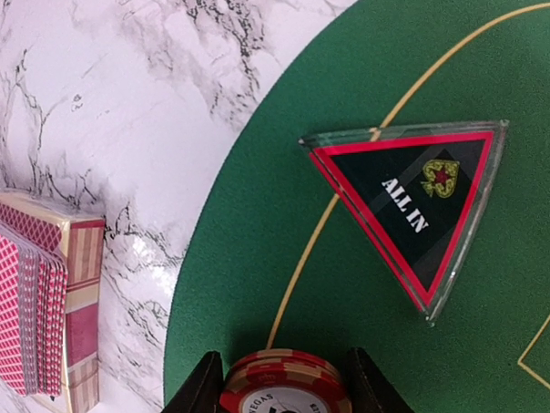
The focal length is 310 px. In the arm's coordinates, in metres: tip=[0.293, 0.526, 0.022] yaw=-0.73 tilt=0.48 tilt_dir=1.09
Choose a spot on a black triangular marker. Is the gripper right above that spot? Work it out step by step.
Black triangular marker: pixel (412, 184)
Going straight down, the gripper lands at: (284, 366)
Gap right in the image ≈ 0.039 m
Gap up in the image ≈ 0.058 m
Image right, in the arm's axes = (cos(yaw), sin(yaw)) = (cos(-0.73), sin(-0.73)) = (0.745, -0.667)
Image up, in the arm's axes = (-sin(yaw), cos(yaw)) = (0.667, 0.745)
Move = gap right × image right + gap up × image up = 0.039 × (0.745, -0.667) + 0.058 × (0.667, 0.745) = (0.068, 0.017) m
New position = tip + move = (0.293, 0.526) + (0.068, 0.017) = (0.361, 0.543) m
Distance to move = √(0.068² + 0.017²) = 0.070 m
Lined up (within 0.02 m)? 0.070 ≥ 0.02, so no
